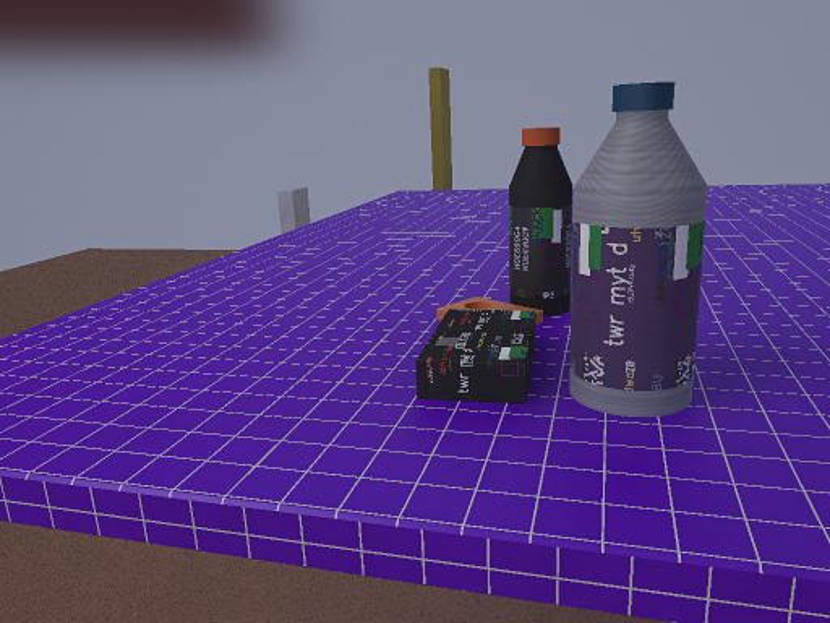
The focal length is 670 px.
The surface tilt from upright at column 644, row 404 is 0 degrees.
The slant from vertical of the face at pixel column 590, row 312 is 0 degrees.
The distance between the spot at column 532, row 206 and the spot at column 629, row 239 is 0.193m.
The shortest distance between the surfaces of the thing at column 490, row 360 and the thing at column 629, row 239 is 0.024m.
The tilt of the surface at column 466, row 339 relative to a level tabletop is 0 degrees.
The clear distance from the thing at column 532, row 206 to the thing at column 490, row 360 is 0.068m.
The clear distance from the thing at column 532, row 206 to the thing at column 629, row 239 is 0.126m.
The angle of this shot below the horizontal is 16 degrees.
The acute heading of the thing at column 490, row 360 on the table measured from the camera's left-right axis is 77 degrees.
